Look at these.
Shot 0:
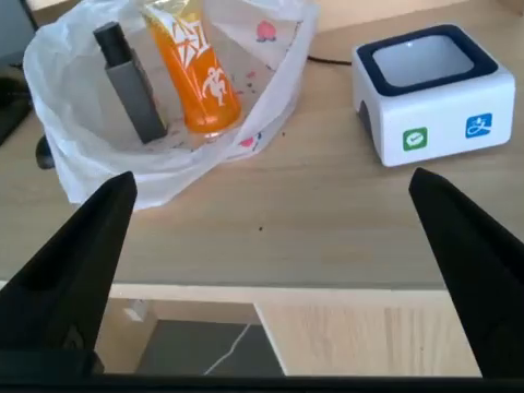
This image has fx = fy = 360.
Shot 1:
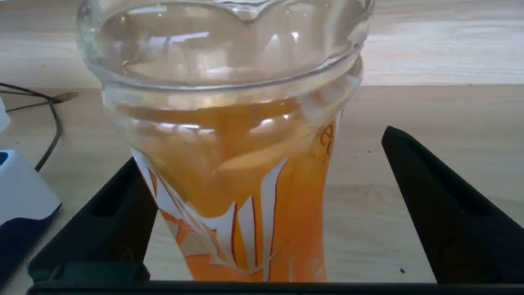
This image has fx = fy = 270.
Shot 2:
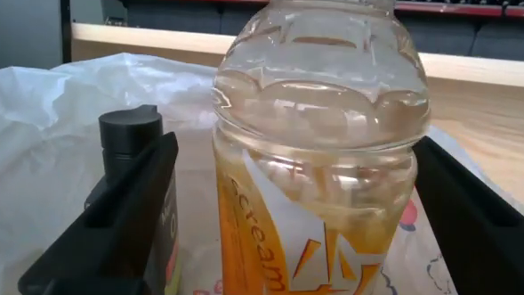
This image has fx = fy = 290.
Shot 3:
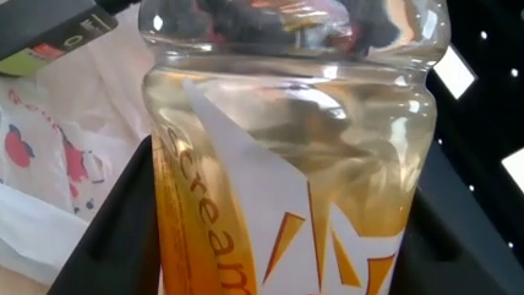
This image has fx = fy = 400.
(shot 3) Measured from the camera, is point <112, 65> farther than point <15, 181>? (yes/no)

Yes

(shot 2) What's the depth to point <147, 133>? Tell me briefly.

0.158 meters.

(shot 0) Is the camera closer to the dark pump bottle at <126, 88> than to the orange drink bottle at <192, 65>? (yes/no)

No

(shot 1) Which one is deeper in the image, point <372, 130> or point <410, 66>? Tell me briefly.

Point <410, 66> is the more distant one.

